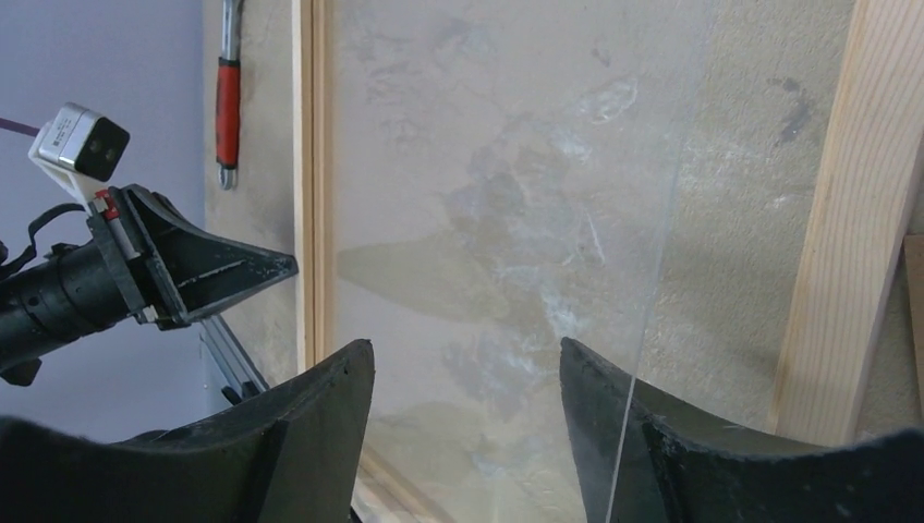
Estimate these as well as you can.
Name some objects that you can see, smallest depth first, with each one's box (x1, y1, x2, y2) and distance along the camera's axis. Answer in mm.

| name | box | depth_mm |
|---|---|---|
| wooden plank | [768, 0, 924, 446] | 116 |
| wooden plank | [360, 446, 454, 523] | 306 |
| wooden plank | [292, 0, 332, 373] | 357 |

